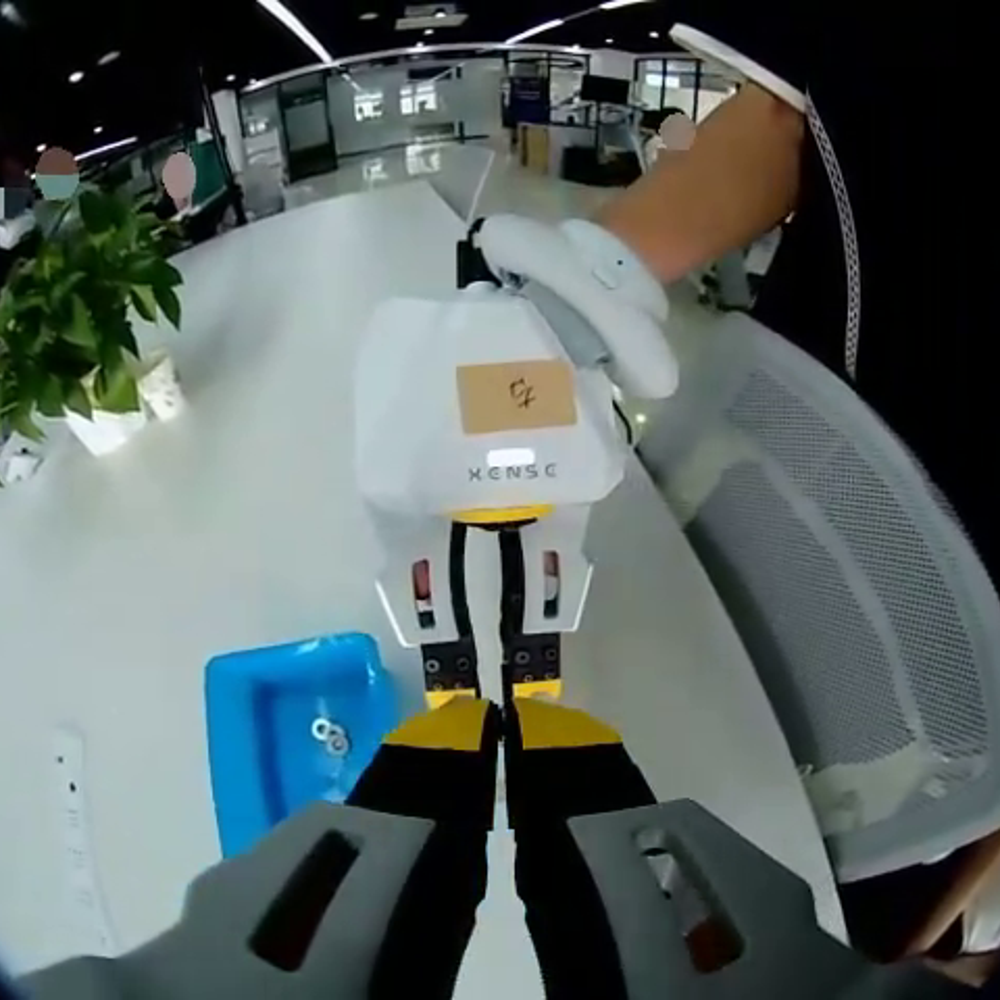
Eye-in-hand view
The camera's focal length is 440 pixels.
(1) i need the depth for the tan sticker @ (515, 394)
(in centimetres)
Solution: 9.3 centimetres
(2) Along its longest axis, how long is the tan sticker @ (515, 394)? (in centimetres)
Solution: 2.5 centimetres
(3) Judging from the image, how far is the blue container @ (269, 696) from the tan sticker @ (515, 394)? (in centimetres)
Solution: 28.4 centimetres
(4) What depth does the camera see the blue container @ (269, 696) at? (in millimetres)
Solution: 259 millimetres
